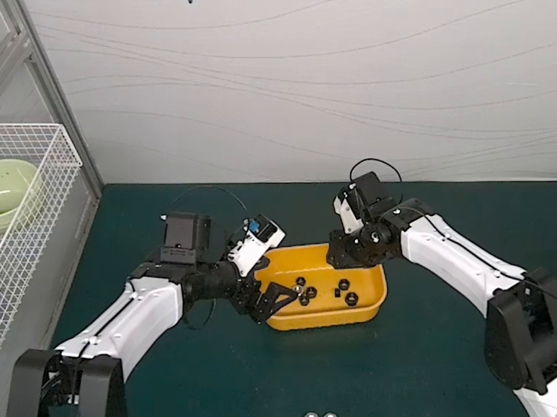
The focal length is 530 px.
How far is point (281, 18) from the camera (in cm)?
93.3
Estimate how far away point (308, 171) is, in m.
1.224
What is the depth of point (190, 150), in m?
1.181
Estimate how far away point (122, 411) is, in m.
0.486
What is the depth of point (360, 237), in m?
0.865
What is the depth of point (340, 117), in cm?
114.4
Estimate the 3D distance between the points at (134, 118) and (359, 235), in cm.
57.0
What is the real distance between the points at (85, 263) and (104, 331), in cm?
63.4
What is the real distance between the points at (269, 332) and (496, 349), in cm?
49.0
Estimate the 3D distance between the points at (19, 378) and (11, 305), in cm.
21.3
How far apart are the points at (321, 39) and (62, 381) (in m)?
0.717
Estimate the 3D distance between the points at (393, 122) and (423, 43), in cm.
25.1
